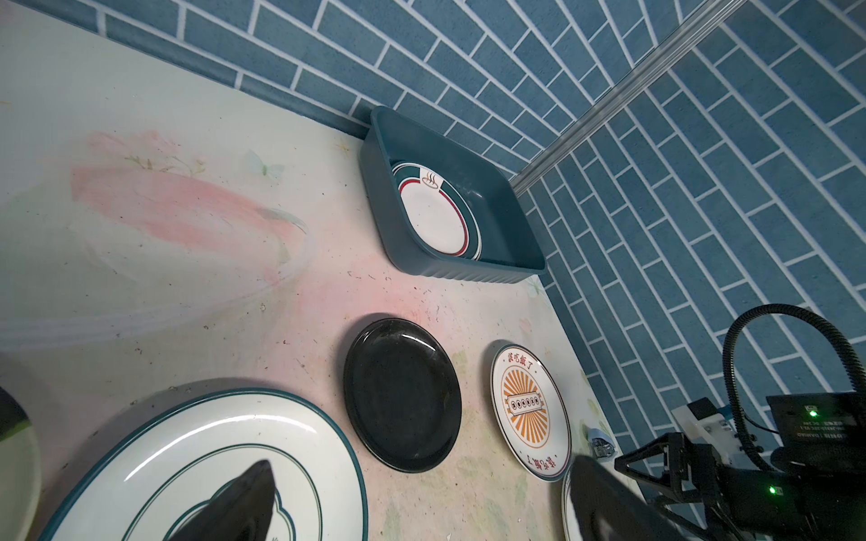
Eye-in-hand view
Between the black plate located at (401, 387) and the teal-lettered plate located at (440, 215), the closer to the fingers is the black plate.
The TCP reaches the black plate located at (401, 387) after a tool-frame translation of 1.8 cm left, 14.4 cm down and 19.3 cm forward.
